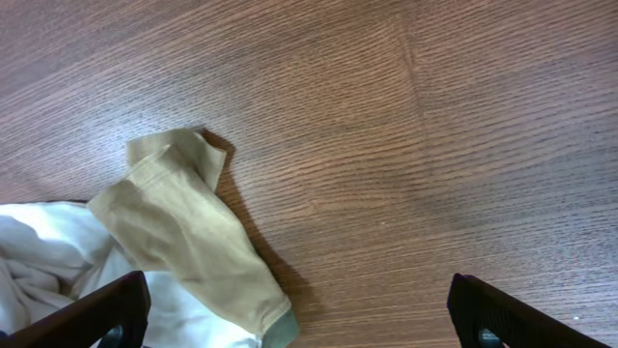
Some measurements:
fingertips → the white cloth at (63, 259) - 24.7 cm
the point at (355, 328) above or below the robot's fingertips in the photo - below
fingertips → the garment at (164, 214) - 14.7 cm
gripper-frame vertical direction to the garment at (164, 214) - down
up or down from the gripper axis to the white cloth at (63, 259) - down
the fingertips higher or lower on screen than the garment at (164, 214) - lower
